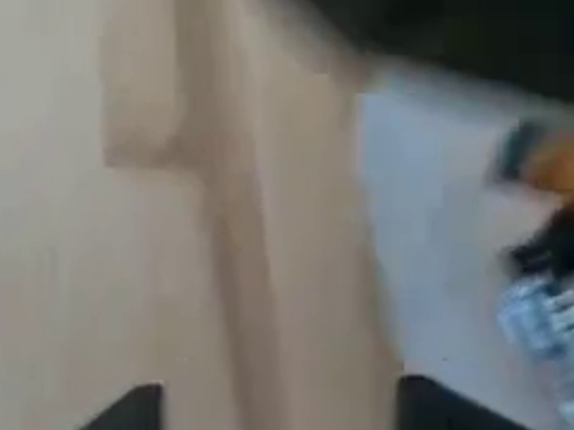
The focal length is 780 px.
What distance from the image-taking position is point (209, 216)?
0.228 meters

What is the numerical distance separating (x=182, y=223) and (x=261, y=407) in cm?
5.8

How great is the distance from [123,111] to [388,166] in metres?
0.087

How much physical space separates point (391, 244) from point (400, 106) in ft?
0.171

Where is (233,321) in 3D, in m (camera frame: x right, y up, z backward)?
(-0.016, -0.030, -0.217)

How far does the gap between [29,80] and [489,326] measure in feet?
0.517

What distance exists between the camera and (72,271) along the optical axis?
0.206 m

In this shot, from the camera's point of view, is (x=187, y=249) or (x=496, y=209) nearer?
(x=187, y=249)

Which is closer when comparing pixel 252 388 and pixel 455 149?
pixel 252 388

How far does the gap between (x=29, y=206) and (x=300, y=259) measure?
80 mm

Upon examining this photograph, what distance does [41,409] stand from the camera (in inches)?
7.38

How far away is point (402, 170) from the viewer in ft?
0.847

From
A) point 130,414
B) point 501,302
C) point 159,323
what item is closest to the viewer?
point 130,414

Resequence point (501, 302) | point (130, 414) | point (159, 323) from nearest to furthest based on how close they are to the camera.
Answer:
point (130, 414)
point (159, 323)
point (501, 302)

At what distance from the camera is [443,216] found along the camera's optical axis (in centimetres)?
25.6

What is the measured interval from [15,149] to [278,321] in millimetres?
90

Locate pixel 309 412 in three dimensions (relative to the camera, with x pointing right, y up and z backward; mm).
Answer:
(6, -55, -213)

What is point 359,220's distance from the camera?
245 mm

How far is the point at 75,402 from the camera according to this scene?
19.1 cm

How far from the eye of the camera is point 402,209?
0.826 ft

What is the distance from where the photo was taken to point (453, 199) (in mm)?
260

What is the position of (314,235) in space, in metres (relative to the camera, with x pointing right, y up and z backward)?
(0.008, -0.007, -0.238)

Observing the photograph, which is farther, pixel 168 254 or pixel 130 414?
pixel 168 254
